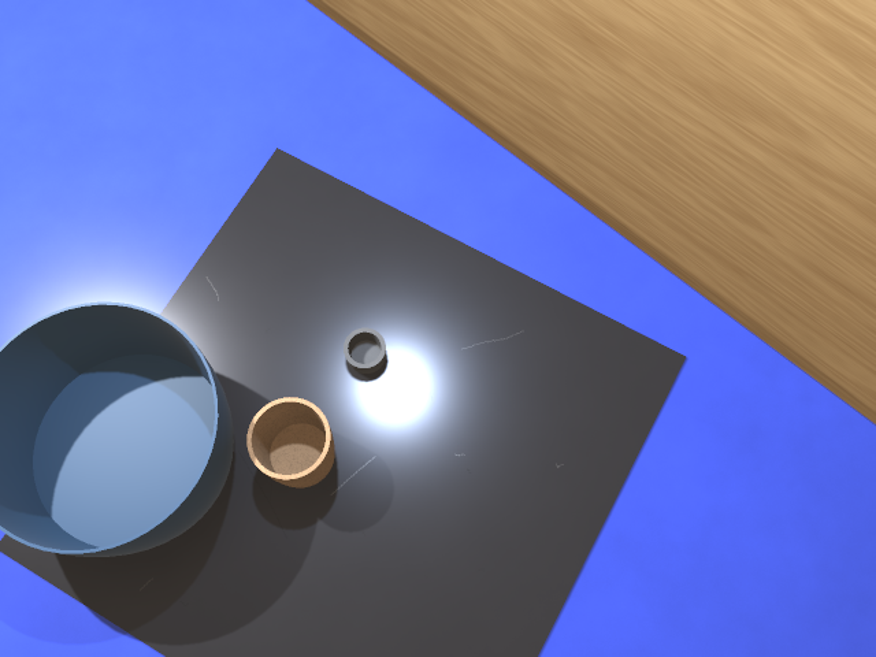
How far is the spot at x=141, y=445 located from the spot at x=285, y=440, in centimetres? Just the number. 10
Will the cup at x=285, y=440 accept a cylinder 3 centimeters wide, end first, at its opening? yes
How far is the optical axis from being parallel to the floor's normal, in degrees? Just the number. 19
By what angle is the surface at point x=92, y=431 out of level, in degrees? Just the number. 0
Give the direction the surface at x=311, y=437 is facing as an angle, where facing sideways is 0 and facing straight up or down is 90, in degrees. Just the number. 90
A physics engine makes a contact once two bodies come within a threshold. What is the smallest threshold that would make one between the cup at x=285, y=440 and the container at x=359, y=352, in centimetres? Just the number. 4
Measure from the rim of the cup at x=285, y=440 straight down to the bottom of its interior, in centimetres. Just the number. 5
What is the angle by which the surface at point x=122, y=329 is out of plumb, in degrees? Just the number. 6
